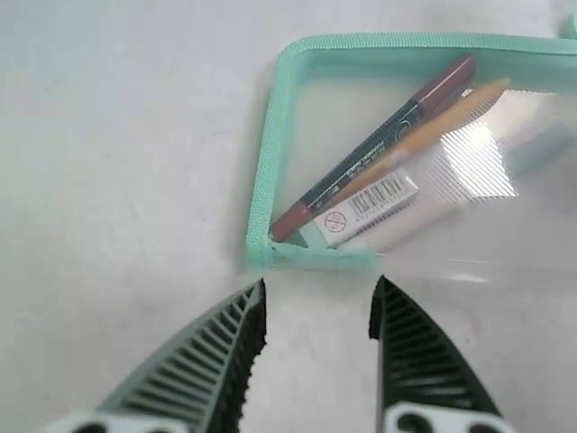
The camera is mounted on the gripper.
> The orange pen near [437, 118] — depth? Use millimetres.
The depth is 217 mm.
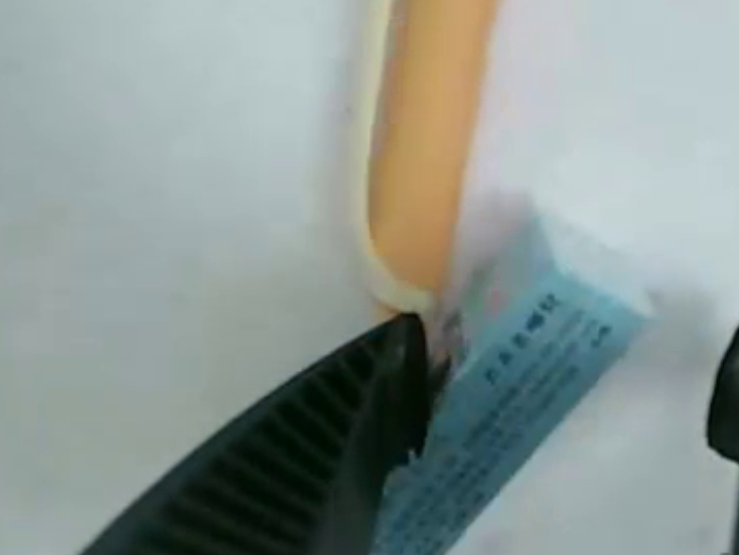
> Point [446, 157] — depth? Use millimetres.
The depth is 136 mm.
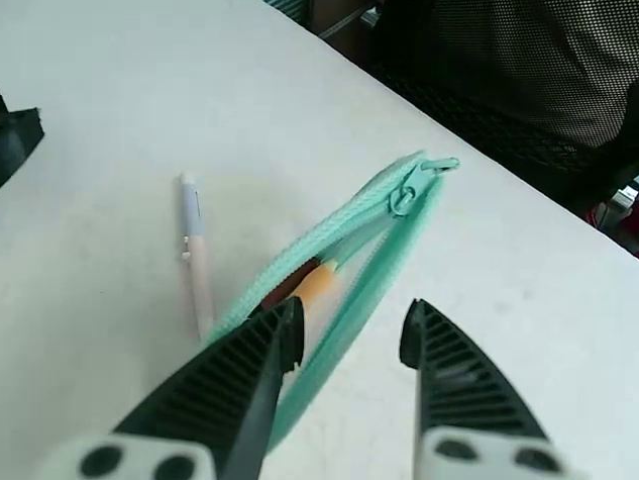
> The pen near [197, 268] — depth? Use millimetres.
The depth is 329 mm.
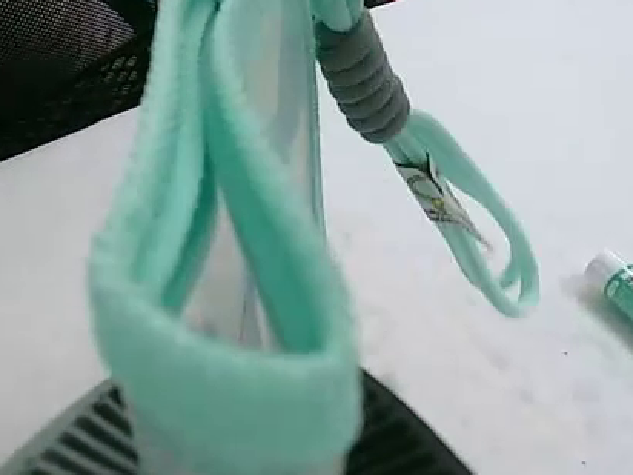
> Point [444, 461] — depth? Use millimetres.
The depth is 99 mm.
